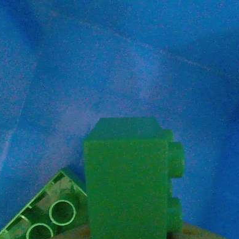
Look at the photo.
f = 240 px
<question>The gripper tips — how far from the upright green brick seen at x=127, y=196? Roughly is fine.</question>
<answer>~0.04 meters</answer>
